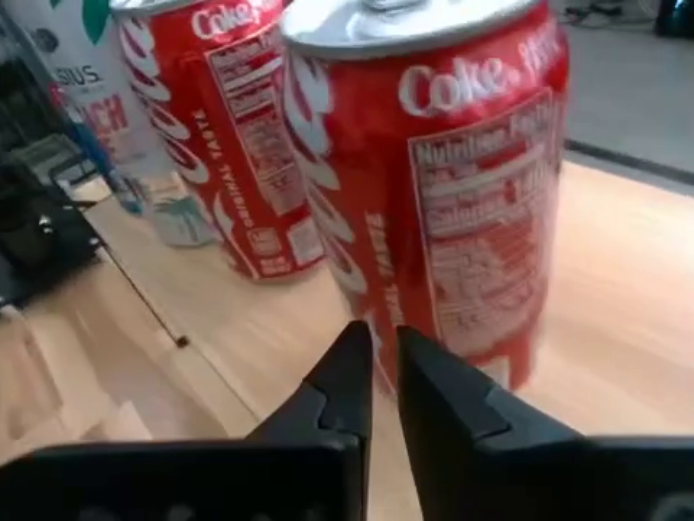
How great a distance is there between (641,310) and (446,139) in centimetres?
12.5

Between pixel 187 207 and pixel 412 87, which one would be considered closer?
pixel 412 87

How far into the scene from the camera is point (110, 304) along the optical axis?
466 mm

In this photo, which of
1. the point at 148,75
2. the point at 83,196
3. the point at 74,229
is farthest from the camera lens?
the point at 83,196

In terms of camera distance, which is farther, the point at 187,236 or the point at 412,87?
the point at 187,236

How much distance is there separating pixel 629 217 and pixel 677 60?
96.13 inches

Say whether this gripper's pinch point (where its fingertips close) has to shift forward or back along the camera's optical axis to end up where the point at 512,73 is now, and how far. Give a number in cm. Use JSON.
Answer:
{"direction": "back", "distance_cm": 2.3}

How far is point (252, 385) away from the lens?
0.595 feet

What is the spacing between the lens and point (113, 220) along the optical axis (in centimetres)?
29.3

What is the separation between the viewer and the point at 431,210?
99 millimetres

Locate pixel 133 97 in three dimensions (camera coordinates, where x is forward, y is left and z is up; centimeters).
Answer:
(18.7, 8.5, 6.5)

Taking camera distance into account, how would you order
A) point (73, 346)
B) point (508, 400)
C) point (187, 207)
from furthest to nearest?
point (73, 346) > point (187, 207) > point (508, 400)

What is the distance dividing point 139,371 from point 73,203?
9.18 inches

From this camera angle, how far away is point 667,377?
0.15m

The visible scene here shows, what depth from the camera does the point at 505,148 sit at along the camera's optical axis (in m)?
0.09

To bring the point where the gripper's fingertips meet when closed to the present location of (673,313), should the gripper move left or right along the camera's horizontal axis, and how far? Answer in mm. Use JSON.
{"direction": "right", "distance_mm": 105}

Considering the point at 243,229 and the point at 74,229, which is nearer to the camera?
the point at 243,229

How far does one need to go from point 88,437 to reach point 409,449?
0.35m

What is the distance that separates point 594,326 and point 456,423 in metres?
0.13

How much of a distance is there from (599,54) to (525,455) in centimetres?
269.3

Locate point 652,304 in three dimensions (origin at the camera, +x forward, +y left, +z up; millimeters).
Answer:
(169, -111, -16)

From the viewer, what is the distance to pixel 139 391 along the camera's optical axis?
0.38 metres

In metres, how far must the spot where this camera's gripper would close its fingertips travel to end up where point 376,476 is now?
0.06

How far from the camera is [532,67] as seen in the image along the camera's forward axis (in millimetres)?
87

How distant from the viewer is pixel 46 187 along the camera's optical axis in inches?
18.70

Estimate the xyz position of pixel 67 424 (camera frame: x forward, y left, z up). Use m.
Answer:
(0.370, 0.222, -0.130)

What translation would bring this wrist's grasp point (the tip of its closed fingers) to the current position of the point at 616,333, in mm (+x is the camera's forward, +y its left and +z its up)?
(55, -84, -7)
